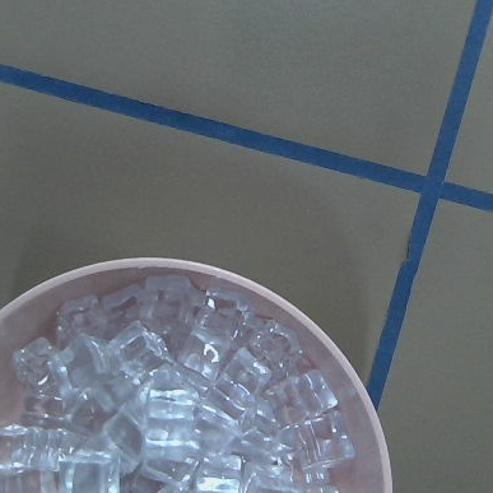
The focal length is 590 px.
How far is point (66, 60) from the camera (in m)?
0.338
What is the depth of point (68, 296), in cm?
27.6
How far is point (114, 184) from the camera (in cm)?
34.0
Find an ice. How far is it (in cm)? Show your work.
Pixel: (89, 471)
Opposite edges: (59, 477), (119, 479)
Size in the image = √((119 - 59)² + (479 - 477)²) = 60 px
Real size ≈ 2.8 cm
Depth = focal length × real size / size in the image = 590 × 2.8 / 60 = 27.5 cm
